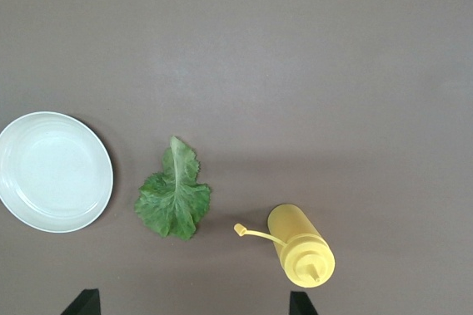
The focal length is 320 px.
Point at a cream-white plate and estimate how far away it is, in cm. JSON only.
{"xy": [52, 164], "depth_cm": 53.3}
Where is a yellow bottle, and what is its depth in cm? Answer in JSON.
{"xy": [305, 255], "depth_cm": 38.2}
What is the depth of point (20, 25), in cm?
49.4
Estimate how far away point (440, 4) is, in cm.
47.5
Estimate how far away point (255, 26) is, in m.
0.49
